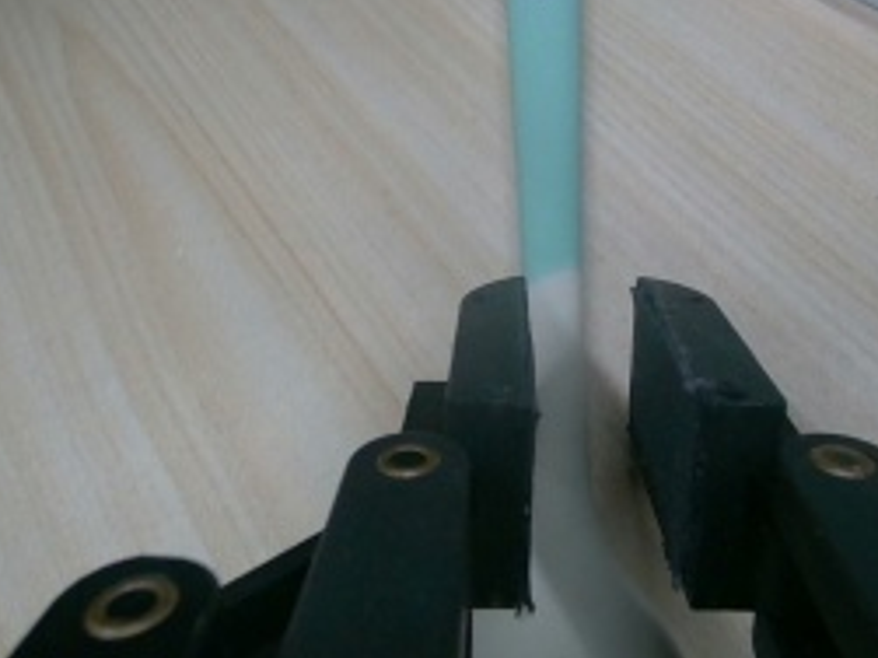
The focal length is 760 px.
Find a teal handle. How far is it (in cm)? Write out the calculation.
Position in the image: (547, 47)
Edges: (512, 77), (579, 76)
Size in the image = sqrt((579 - 512)^2 + (77 - 76)^2) = 67 px
Physical size: about 1.3 cm
Depth = focal length * physical size / size in the image = 760 * 1.3 / 67 = 14.7 cm
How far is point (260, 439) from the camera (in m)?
0.121
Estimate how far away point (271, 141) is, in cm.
15.0
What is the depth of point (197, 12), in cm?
17.1
